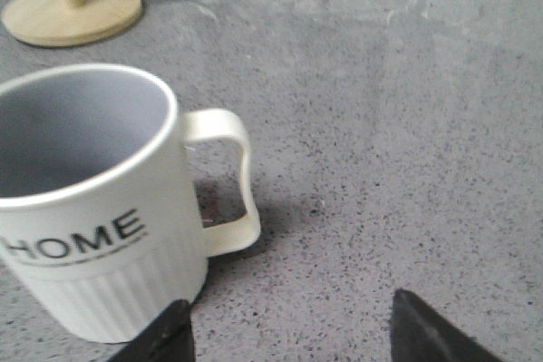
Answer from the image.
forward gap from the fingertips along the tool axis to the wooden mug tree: 34.1 centimetres
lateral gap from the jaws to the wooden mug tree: left 22.3 centimetres
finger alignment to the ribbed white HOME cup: left 6.5 centimetres / up 0.8 centimetres
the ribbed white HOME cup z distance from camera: 15.1 centimetres
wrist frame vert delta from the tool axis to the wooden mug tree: up 8.4 centimetres
